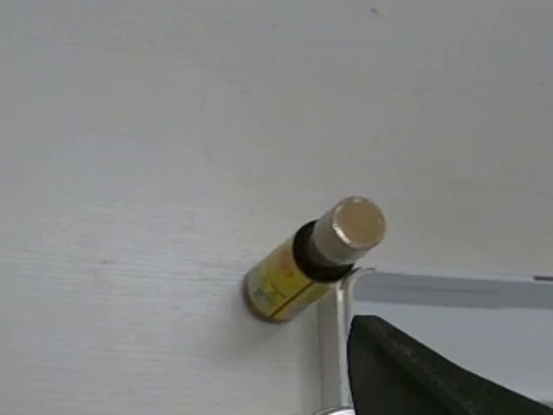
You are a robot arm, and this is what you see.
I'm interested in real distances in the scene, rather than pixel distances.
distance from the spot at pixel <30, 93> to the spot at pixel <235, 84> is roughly 0.152 m
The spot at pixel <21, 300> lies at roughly 0.427 m from the camera.
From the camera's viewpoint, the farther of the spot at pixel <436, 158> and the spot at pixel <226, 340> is the spot at pixel <436, 158>.
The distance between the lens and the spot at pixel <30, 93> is 0.478 m.
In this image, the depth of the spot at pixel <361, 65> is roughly 0.566 m.
